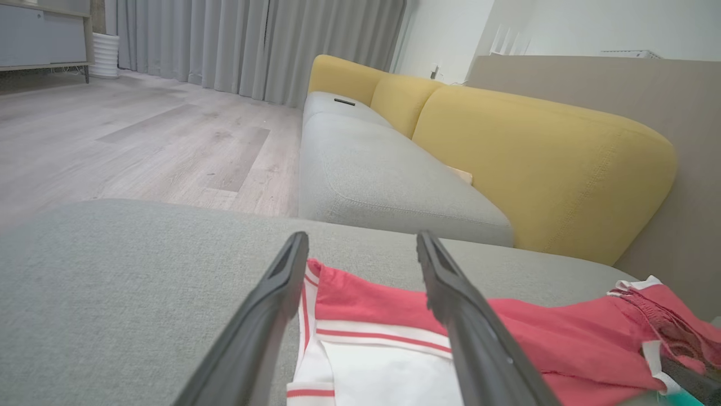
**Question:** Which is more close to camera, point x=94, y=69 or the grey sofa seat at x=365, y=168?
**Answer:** The grey sofa seat at x=365, y=168 is closer to the camera.

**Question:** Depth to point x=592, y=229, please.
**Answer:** The camera is 70.1 centimeters from point x=592, y=229.

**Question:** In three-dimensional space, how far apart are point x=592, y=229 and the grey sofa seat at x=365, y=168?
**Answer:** About 61.7 centimeters.

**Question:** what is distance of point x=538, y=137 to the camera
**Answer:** Looks like 80.0 centimeters.

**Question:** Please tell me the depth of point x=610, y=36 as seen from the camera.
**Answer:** Roughly 118.8 centimeters.

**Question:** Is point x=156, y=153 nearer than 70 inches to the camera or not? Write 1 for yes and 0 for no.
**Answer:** 1

